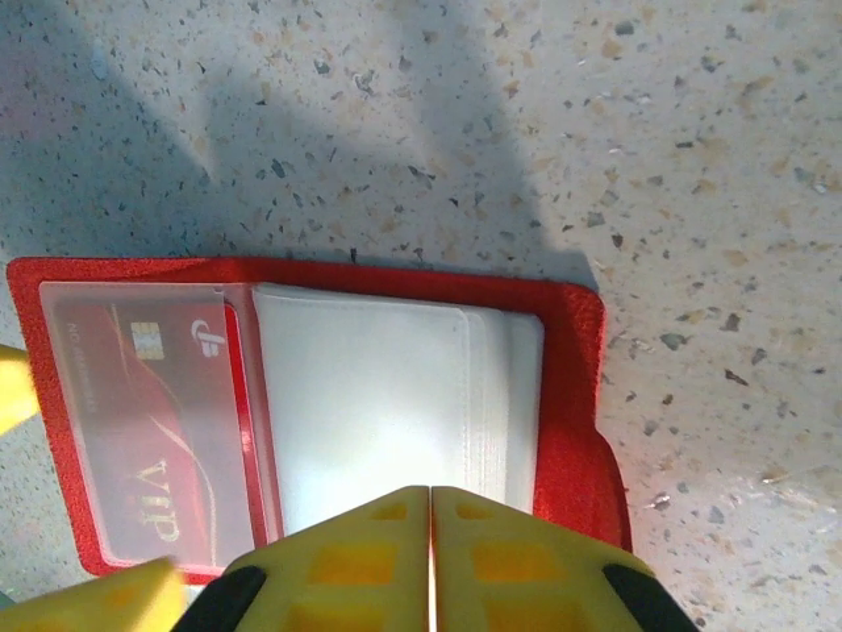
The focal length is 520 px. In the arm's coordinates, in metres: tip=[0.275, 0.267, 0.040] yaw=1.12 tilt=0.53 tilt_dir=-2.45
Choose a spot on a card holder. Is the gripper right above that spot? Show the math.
Card holder: at (574, 396)
Spot straight below the gripper: (478, 457)
Gap right in the picture ~ 0.018 m
Gap up in the picture ~ 0.015 m
Picture right, in the arm's axes = (cos(yaw), sin(yaw)) = (cos(1.12), sin(1.12)) = (0.436, 0.900)
Picture up, in the arm's axes = (-sin(yaw), cos(yaw)) = (-0.900, 0.436)
Move = gap right * picture right + gap up * picture up = 0.018 * (0.436, 0.900) + 0.015 * (-0.900, 0.436) = (-0.006, 0.023) m
Goal = tip + move = (0.275, 0.267) + (-0.006, 0.023) = (0.269, 0.290) m
Distance to move = sqrt((-0.006)**2 + 0.023**2) = 0.024 m
Lined up (within 0.02 m)? 0.024 >= 0.02, so no
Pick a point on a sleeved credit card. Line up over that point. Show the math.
Sleeved credit card: at (150, 433)
Spot straight below the gripper: (478, 457)
Gap right in the picture ~ -0.098 m
Gap up in the picture ~ -0.011 m, ignoring height (the point only appears above the landing spot because of the viewpoint)
Picture right, in the arm's axes = (cos(yaw), sin(yaw)) = (cos(1.12), sin(1.12)) = (0.436, 0.900)
Picture up, in the arm's axes = (-sin(yaw), cos(yaw)) = (-0.900, 0.436)
Move = gap right * picture right + gap up * picture up = -0.098 * (0.436, 0.900) + (-0.011) * (-0.900, 0.436) = (-0.033, -0.093) m
Goal = tip + move = (0.275, 0.267) + (-0.033, -0.093) = (0.242, 0.174) m
Distance to move = sqrt((-0.033)**2 + (-0.093)**2) = 0.099 m
Lined up already (within 0.02 m)? 0.099 >= 0.02, so no
